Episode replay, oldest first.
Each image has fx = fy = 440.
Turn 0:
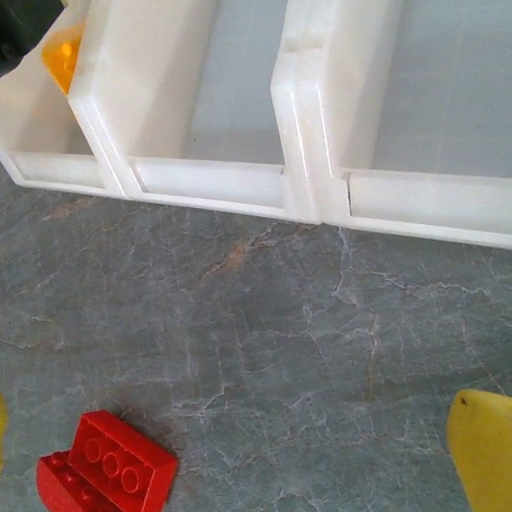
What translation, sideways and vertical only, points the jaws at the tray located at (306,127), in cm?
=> Right: 3.0 centimetres; up: 4.0 centimetres
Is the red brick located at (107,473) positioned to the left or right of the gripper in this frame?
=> Left
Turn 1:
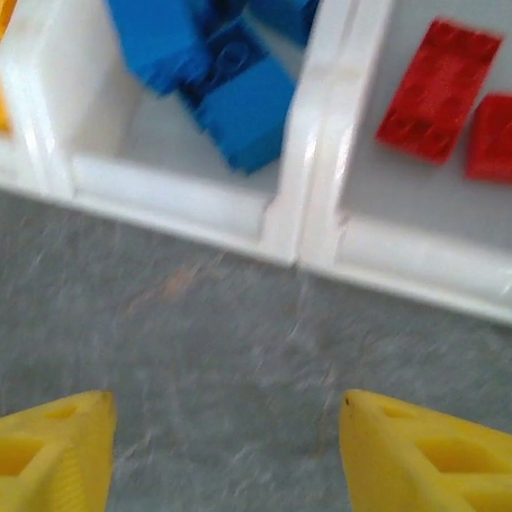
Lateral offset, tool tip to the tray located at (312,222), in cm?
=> Right: 3.1 centimetres
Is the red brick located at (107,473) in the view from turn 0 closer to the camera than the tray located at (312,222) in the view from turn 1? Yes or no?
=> No
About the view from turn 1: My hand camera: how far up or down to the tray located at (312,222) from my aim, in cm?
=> Up: 0.9 centimetres
